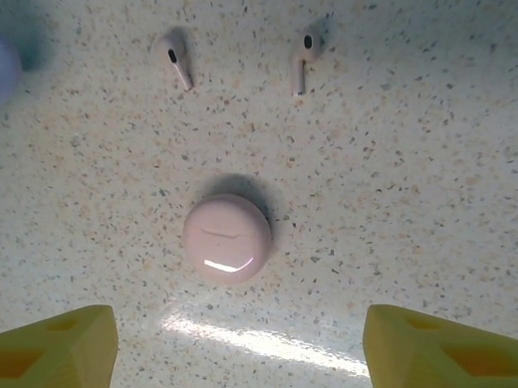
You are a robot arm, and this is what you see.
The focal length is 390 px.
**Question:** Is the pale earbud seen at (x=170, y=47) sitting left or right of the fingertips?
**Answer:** Left.

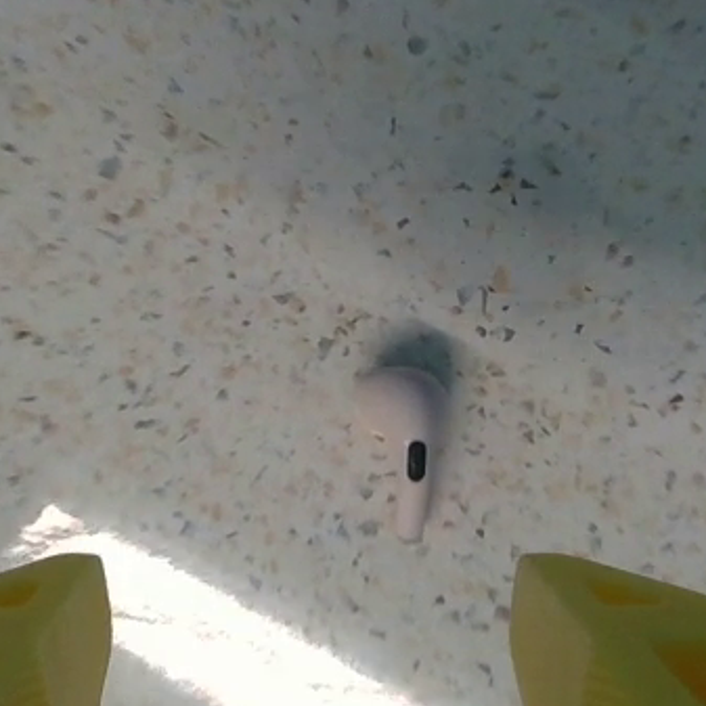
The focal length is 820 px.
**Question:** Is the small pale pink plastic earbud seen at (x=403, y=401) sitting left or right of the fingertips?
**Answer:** Right.

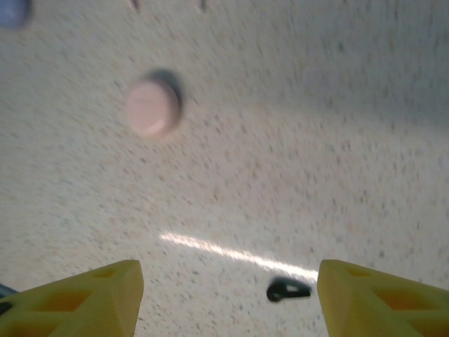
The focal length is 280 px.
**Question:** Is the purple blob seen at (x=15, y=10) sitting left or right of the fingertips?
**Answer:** Left.

